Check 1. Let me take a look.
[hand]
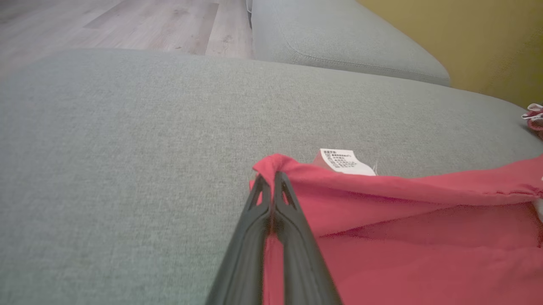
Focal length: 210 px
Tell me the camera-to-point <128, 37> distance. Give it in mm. 1143 mm
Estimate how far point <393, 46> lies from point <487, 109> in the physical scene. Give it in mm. 330 mm
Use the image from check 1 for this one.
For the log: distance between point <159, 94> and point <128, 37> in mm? 1307 mm
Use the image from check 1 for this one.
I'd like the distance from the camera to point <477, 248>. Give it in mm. 172 mm
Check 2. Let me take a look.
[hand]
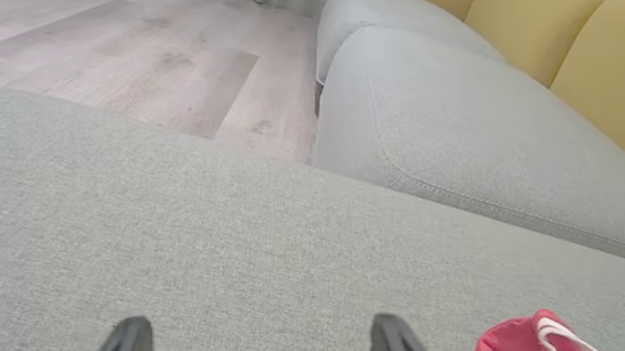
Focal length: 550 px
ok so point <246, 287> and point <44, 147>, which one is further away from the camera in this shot Point <44, 147>
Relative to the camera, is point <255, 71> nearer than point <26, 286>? No
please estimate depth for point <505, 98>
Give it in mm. 1144 mm
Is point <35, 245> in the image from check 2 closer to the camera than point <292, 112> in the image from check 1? No
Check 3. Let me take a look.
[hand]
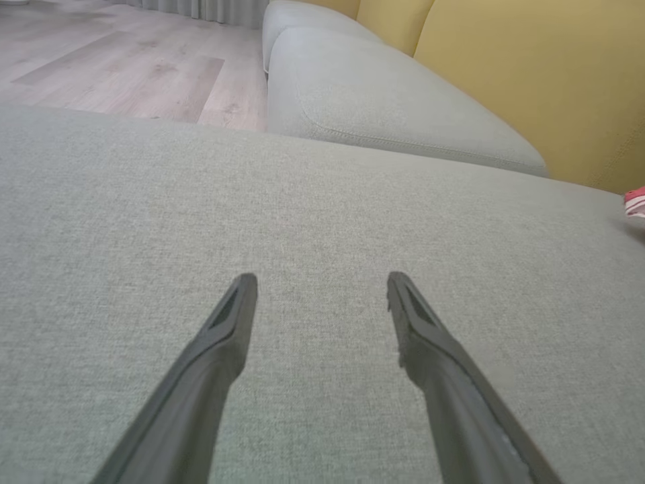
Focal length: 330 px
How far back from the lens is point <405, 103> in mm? 677 mm
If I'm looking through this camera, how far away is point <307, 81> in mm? 728 mm
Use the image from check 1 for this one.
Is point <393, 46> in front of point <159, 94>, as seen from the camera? No
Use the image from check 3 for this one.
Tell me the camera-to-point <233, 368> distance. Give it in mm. 80 mm
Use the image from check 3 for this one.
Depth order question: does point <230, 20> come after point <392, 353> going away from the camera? Yes
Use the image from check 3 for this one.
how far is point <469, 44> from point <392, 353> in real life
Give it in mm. 1242 mm
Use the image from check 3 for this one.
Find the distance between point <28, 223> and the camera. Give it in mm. 195 mm
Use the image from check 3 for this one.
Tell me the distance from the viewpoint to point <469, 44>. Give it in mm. 1093 mm
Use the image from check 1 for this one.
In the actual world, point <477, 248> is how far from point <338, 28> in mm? 637 mm
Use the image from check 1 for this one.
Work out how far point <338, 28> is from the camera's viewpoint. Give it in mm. 600 mm
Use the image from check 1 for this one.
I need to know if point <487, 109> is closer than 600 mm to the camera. Yes
